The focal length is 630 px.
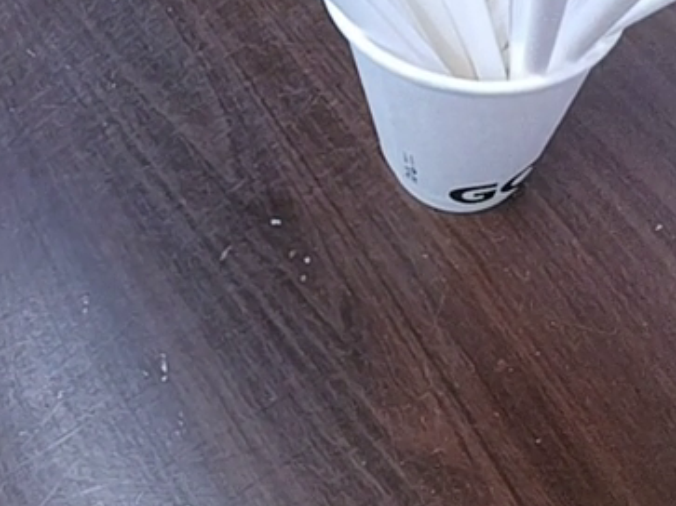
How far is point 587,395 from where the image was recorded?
0.740 ft

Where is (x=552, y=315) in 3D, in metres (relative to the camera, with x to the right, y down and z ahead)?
(0.084, 0.024, 0.237)

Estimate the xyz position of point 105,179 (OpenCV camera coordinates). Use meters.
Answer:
(-0.108, -0.034, 0.279)

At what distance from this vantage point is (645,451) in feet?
0.71

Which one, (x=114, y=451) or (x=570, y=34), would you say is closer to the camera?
(x=570, y=34)

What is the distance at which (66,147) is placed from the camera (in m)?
0.29

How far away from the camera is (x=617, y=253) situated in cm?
24.2

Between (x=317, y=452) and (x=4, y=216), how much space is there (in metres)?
0.19

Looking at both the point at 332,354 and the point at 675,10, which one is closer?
the point at 332,354

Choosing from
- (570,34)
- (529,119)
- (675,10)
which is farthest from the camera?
(675,10)

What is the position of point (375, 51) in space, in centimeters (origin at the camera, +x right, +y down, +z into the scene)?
(1.0, -5.1, 15.6)

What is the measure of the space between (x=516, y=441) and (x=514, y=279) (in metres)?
0.06

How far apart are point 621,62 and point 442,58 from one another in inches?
6.41

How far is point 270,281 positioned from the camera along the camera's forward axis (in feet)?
0.83

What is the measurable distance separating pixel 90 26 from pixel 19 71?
4.7 cm

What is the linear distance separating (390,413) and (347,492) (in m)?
0.03

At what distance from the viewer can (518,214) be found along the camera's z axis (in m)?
0.25

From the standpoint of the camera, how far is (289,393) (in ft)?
0.78

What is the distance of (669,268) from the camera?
0.24 meters

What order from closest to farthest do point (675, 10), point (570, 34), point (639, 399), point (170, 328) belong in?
1. point (570, 34)
2. point (639, 399)
3. point (170, 328)
4. point (675, 10)

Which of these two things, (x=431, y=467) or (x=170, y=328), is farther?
(x=170, y=328)

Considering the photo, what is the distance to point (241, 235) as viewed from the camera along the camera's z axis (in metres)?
0.26

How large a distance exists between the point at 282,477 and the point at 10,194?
0.19 metres
